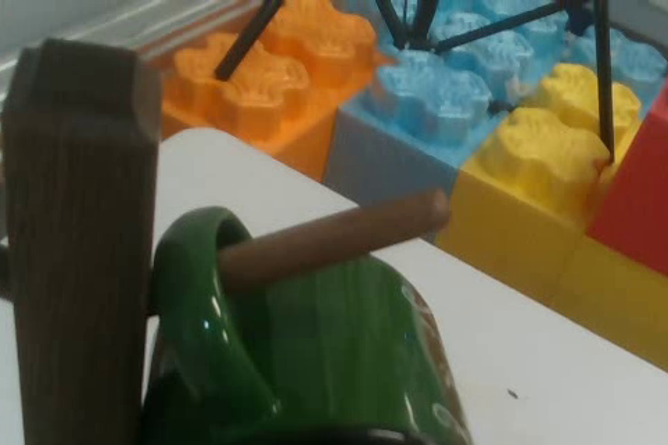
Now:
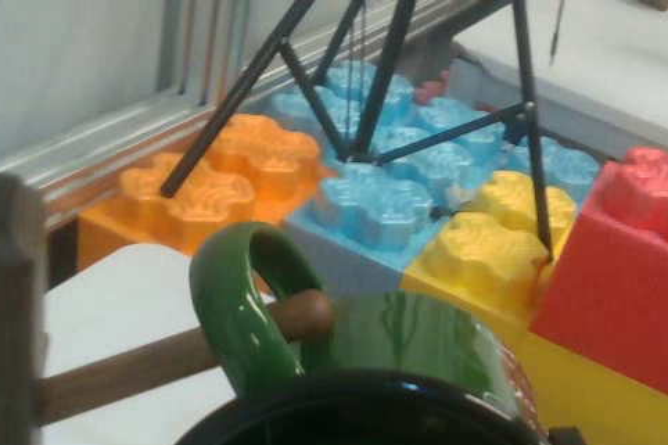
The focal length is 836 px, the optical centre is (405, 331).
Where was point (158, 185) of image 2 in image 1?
[213, 67]
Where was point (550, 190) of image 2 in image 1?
[615, 86]
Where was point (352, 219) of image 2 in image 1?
[408, 111]
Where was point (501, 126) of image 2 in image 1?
[564, 15]
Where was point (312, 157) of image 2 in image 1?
[368, 42]
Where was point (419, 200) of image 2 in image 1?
[477, 93]
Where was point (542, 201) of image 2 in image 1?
[608, 98]
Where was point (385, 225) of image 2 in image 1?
[442, 118]
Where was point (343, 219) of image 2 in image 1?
[399, 111]
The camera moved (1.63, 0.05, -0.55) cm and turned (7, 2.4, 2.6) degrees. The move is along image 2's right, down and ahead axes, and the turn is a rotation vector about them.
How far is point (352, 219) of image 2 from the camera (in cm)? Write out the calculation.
Same point in image 1: (408, 111)
Lens distortion: small
Corrected for the turn = (408, 111) rotated by (-7, -2.4, -2.6) degrees = (366, 218)
Shift in x = 366 - 352 = 14 px
Pixels from centre = 366 - 405 = -39 px
Depth = (focal length * move right - pixels from centre * move ahead) / shift = (836 * 1.63 - (-39) * (-0.55)) / 14 = (1362.68 - 21.45) / 14 = 1341.23 / 14 = 95.8 cm
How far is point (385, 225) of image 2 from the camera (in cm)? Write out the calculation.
Same point in image 1: (442, 118)
Lens distortion: small
Corrected for the turn = (442, 118) rotated by (-7, -2.4, -2.6) degrees = (399, 223)
Shift in x = 399 - 385 = 14 px
Pixels from centre = 399 - 405 = -6 px
Depth = (focal length * move right - pixels from centre * move ahead) / shift = (836 * 1.63 - (-6) * (-0.55)) / 14 = (1362.68 - 3.3) / 14 = 1359.38 / 14 = 97.1 cm
